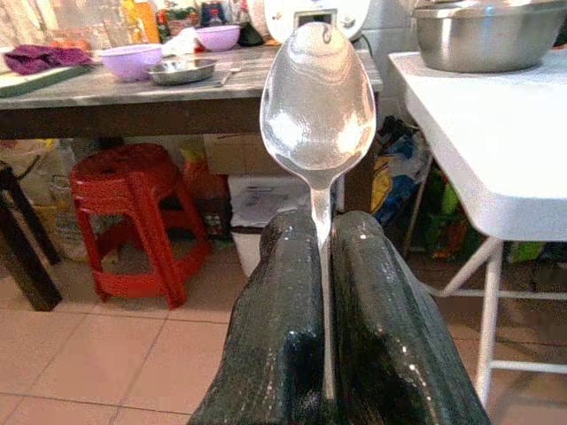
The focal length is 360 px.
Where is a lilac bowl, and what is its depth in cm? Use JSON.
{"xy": [128, 62], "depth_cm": 80.0}
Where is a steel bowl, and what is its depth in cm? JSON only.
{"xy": [469, 35], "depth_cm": 61.5}
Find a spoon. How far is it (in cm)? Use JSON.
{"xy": [317, 108], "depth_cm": 12.1}
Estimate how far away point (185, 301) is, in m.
1.232
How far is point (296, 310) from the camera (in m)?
0.060
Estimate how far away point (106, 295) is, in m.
1.274
